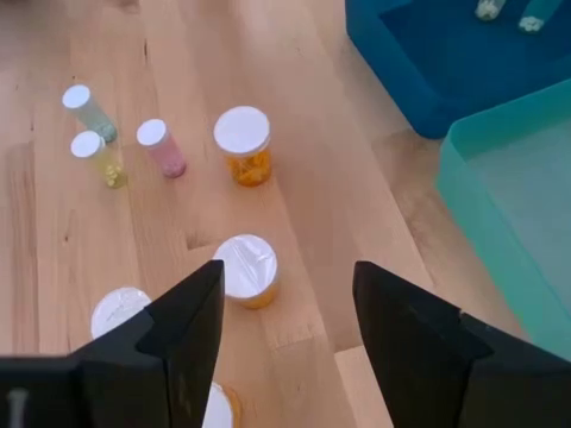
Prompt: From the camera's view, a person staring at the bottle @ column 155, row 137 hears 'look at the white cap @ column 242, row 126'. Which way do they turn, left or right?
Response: right

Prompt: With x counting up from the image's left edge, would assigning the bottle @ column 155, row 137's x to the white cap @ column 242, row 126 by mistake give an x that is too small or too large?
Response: too small

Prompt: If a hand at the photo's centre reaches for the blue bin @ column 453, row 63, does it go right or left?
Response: right

